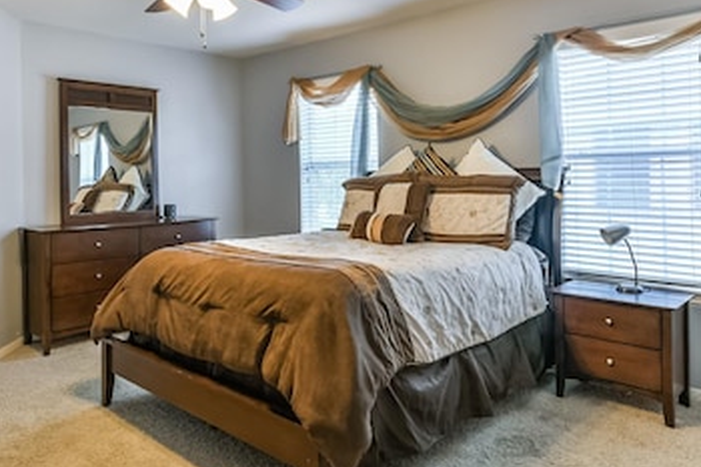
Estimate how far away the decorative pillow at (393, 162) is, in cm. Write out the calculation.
Edge pixels: (372, 176), (411, 147)
Actual span ≈ 36.6 cm
Span in pixels = √((411 − 372)² + (176 − 147)²) = 49 px
Focal length ≈ 570 px
Depth = focal length × actual span ÷ span in pixels = 570 × 36.6 ÷ 49 = 425.8 cm
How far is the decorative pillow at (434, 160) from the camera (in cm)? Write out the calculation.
Edge pixels: (412, 168), (454, 168)
Actual span ≈ 30.4 cm
Span in pixels = 454 − 412 = 42 px
Depth = focal length × actual span ÷ span in pixels = 570 × 30.4 ÷ 42 = 412.6 cm
